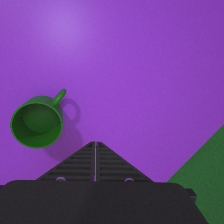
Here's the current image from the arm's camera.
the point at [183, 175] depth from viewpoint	1.786 m
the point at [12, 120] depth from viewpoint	0.253 m
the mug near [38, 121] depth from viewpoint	0.337 m
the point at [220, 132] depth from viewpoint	1.787 m
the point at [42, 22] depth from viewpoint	0.299 m
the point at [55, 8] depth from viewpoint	0.300 m
